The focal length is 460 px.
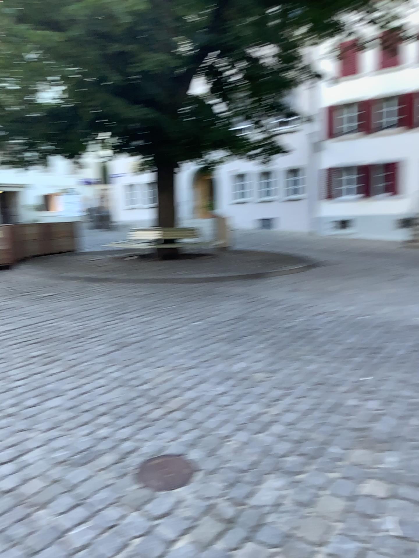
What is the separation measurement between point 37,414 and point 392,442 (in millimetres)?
2154

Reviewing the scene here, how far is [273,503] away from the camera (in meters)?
2.06

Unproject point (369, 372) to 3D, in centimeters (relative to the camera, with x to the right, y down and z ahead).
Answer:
(124, 78, 358)

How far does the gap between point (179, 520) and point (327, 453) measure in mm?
910

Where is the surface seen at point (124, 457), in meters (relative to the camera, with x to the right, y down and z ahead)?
(-0.45, 0.98, 2.45)

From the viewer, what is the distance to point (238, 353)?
4.14 meters

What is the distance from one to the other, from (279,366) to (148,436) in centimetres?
145

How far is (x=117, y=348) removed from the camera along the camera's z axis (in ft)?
14.1

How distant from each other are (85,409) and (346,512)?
1.75 metres

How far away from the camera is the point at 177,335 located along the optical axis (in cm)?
467

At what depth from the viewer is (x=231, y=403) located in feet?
10.1

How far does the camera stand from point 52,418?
2906 millimetres

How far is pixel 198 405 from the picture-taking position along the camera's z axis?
3070mm

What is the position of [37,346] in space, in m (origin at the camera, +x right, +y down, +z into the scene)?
(-1.62, 0.70, 4.38)

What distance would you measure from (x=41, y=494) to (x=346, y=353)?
9.22ft

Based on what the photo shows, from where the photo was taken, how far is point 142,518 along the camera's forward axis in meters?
1.95

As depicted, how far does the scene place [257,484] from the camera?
7.22ft
